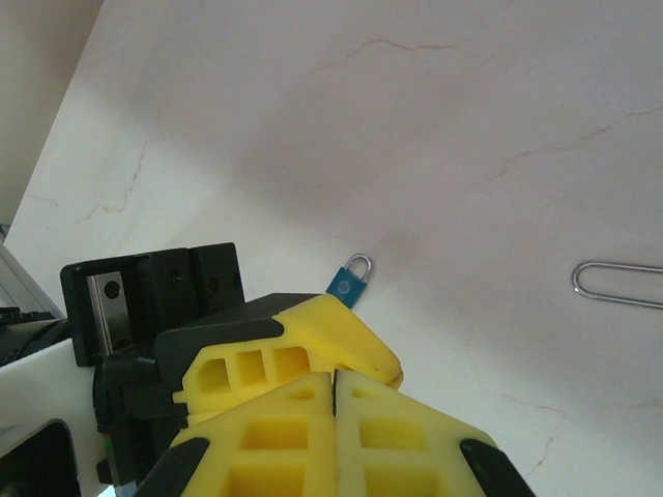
[request] At which pixel can you see a paper clip, and how far away, in mm?
[reply] <616, 283>, 244 mm
[request] what depth is the spot at pixel <26, 76> at
Report lengths in mm.
[reply] 533 mm.
